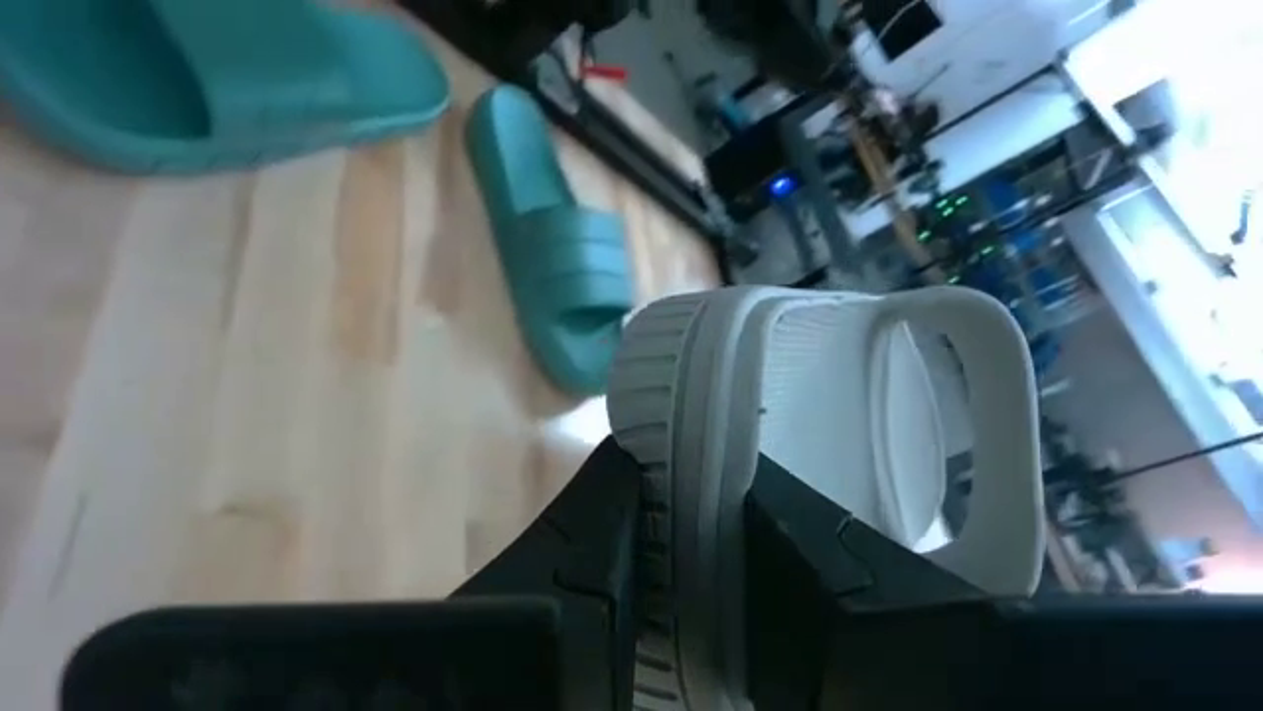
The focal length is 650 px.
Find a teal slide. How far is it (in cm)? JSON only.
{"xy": [559, 239], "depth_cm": 45.3}
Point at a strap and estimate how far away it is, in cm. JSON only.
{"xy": [261, 50], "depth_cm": 30.1}
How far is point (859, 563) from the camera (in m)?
0.07
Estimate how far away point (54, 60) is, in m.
0.26
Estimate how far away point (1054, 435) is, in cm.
312.6
